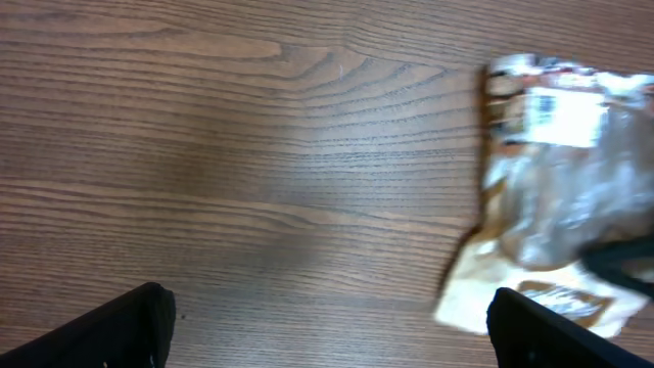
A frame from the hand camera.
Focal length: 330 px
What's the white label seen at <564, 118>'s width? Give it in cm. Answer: It measures about 5cm.
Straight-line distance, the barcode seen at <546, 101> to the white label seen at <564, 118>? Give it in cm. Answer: About 2cm.
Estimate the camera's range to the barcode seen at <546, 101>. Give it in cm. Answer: Around 28cm.
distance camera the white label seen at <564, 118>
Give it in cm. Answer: Close to 28cm.
